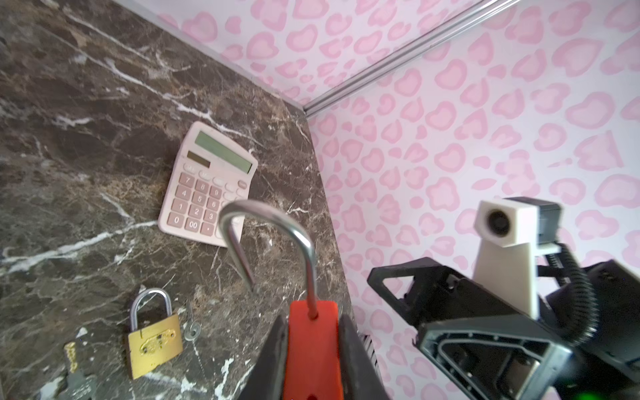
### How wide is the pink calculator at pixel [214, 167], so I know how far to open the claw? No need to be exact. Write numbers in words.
eleven centimetres

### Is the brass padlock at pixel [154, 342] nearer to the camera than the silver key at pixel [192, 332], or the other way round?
the brass padlock

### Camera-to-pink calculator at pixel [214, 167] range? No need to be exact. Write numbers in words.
thirty-three centimetres

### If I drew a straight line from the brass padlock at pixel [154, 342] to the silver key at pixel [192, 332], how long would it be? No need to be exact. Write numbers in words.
five centimetres

